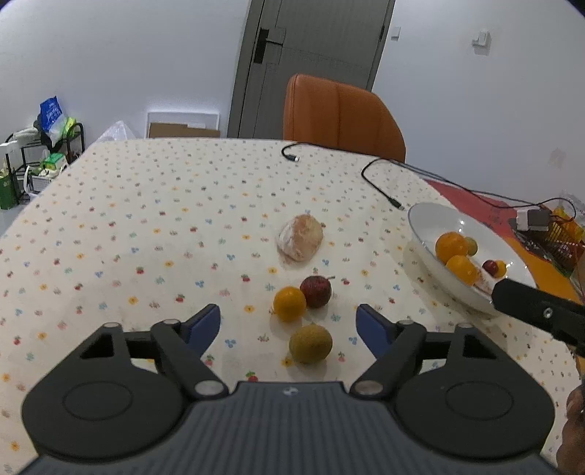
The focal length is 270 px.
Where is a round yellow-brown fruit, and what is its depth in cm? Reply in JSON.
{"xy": [289, 304], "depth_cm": 18.7}
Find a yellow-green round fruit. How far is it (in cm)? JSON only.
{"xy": [311, 342], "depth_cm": 16.4}
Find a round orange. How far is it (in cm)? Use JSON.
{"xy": [460, 264], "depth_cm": 24.2}
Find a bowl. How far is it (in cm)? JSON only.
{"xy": [429, 220], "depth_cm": 33.4}
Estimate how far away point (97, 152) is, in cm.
36.7
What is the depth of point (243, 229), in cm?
27.4
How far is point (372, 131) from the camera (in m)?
0.762
